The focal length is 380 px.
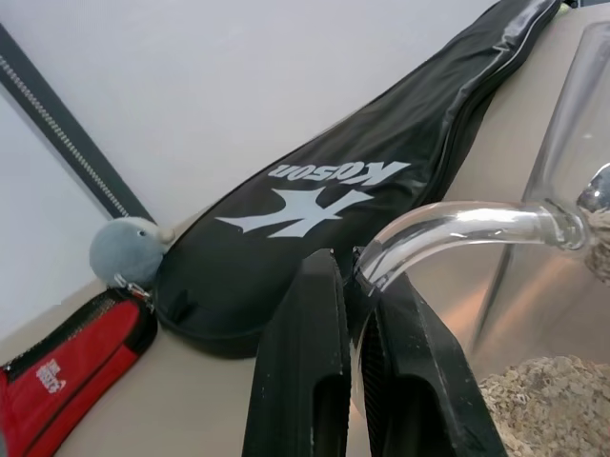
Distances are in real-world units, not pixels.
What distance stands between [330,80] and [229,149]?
9.14 inches

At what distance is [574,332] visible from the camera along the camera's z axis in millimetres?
153

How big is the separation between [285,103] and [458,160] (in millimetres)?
435

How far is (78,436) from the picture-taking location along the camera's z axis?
24.8 cm

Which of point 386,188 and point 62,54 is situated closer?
point 386,188

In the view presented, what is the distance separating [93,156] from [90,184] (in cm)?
4.5

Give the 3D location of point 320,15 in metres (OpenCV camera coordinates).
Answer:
(0.027, -0.381, 0.661)

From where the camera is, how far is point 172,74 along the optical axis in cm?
58.7

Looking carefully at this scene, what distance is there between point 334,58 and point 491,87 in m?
0.404

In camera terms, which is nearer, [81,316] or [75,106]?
[81,316]

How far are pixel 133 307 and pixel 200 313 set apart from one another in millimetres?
82

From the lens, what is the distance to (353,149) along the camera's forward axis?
35.5 cm

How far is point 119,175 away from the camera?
59.3 cm

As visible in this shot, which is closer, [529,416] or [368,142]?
[529,416]

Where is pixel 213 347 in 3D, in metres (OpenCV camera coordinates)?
(-0.059, 0.076, 0.244)

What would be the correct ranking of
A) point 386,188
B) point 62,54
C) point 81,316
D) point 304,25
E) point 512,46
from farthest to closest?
point 304,25 → point 62,54 → point 512,46 → point 81,316 → point 386,188

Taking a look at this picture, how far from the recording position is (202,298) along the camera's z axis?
272 mm

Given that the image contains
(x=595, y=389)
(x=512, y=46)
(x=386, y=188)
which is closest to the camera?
(x=595, y=389)

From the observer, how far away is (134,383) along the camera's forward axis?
0.267 metres

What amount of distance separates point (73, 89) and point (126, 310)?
40.5cm

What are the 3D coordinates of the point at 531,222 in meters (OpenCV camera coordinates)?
(0.045, -0.002, 0.075)

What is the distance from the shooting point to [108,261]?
336mm

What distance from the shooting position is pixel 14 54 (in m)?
0.502
